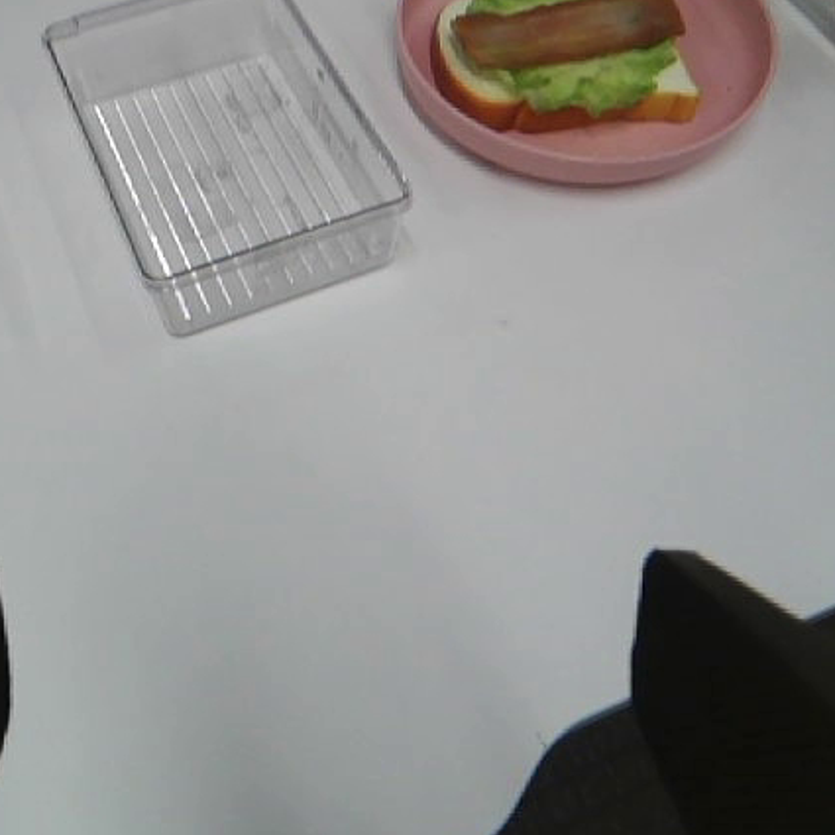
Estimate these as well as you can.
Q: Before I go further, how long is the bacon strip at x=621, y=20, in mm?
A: Roughly 120 millimeters.
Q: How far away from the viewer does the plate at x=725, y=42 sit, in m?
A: Approximately 0.558 meters.
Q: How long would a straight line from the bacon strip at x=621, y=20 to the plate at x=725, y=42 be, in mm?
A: ~71 millimeters
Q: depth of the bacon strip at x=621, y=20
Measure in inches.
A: Around 21.0 inches.
